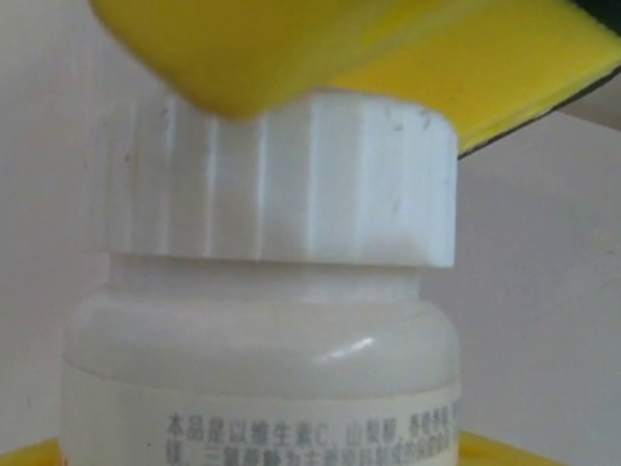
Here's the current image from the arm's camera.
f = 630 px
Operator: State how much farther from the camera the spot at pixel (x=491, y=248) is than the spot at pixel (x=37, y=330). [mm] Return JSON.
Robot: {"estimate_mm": 117}
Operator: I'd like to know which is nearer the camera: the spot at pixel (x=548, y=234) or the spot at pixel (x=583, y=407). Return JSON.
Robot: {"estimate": "spot at pixel (x=583, y=407)"}
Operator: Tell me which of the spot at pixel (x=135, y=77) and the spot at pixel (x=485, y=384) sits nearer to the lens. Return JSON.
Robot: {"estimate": "spot at pixel (x=485, y=384)"}
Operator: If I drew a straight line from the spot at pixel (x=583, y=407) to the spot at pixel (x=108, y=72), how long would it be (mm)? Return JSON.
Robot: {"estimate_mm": 406}
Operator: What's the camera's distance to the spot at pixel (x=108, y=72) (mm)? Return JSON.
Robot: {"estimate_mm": 493}
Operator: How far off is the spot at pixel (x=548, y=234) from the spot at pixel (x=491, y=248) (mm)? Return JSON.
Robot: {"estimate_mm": 51}
